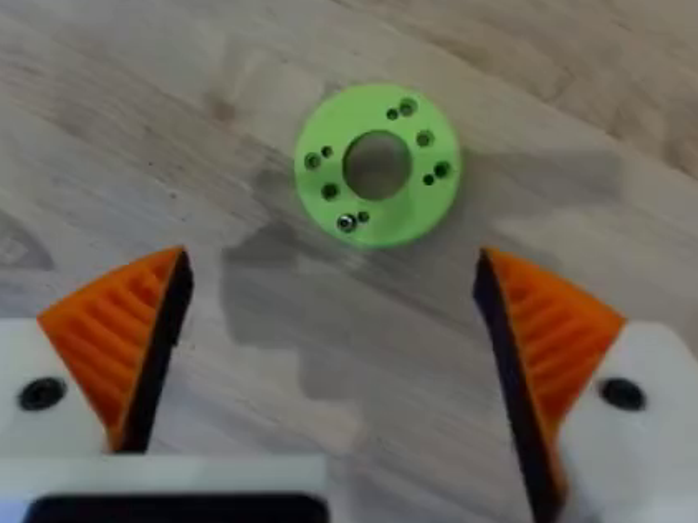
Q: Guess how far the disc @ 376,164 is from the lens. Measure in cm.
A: 34.1 centimeters
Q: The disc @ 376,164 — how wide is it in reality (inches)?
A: 3.5 inches
